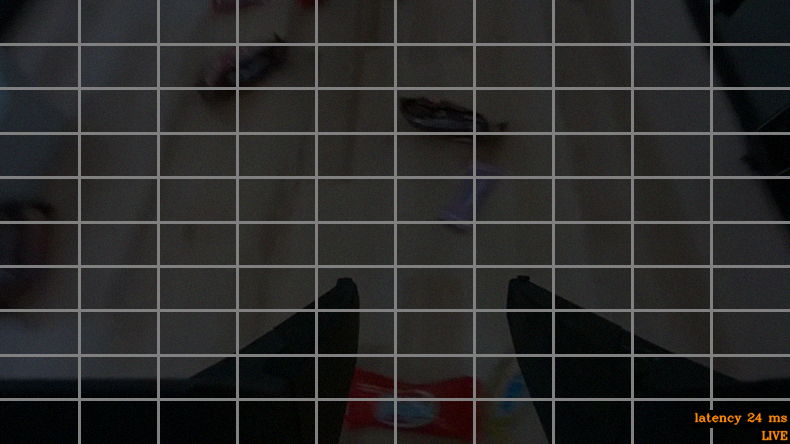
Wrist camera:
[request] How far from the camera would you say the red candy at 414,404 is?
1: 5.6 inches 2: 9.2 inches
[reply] 2
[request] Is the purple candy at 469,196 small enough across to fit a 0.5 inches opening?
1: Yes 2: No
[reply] 2
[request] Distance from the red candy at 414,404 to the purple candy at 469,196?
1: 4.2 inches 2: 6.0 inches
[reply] 2
